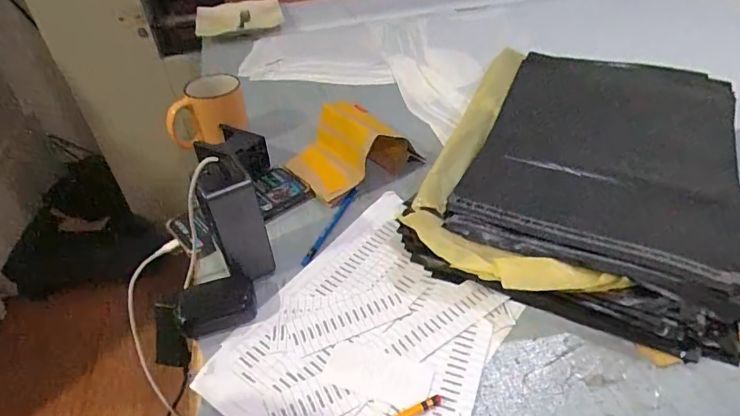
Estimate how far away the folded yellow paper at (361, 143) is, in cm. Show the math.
Opposite edges: (321, 105), (406, 166)
Physical size across the line of sight ≈ 14.3 cm
Size in the image = √((406 − 321)² + (166 − 105)²) = 105 px
Focal length ≈ 460 px
Depth = focal length × physical size ÷ size in the image = 460 × 14.3 ÷ 105 = 62.6 cm
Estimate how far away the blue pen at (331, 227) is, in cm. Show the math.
Opposite edges: (356, 188), (301, 265)
Physical size across the line of sight ≈ 11.6 cm
Size in the image = √((356 − 301)² + (265 − 188)²) = 95 px
Depth = focal length × physical size ÷ size in the image = 460 × 11.6 ÷ 95 = 56.2 cm
